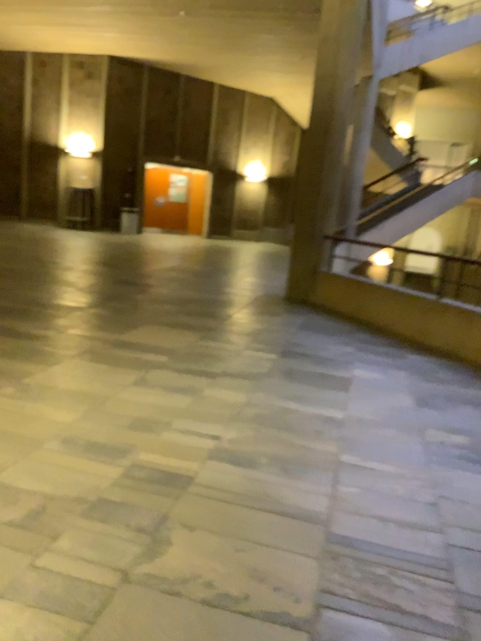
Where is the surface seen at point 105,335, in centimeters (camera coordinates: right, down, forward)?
(-109, 18, 438)

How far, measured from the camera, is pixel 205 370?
147 inches

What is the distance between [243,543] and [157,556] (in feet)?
0.99

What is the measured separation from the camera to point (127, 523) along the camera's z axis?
196 cm

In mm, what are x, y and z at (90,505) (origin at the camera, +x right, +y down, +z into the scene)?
(-567, 730, 2043)

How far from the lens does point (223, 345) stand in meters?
4.38

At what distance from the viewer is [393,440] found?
2.89 meters

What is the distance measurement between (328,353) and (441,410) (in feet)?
3.93

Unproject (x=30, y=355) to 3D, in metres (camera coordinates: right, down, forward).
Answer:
(-1.46, 0.29, 3.76)

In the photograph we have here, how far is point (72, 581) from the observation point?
165 centimetres

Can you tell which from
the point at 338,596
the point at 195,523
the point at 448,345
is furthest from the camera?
the point at 448,345

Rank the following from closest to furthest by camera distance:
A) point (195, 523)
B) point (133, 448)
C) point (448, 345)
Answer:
1. point (195, 523)
2. point (133, 448)
3. point (448, 345)

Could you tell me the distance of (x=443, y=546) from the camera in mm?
2010

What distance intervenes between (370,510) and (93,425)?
1.41 m

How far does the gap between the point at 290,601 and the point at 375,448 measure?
127cm

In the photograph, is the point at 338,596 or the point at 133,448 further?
the point at 133,448

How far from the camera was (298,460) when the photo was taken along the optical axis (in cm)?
256

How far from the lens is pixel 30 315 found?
4.78m

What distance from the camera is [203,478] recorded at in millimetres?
2320

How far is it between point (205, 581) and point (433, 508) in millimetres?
1080

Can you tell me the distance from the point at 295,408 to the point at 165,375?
0.91 m
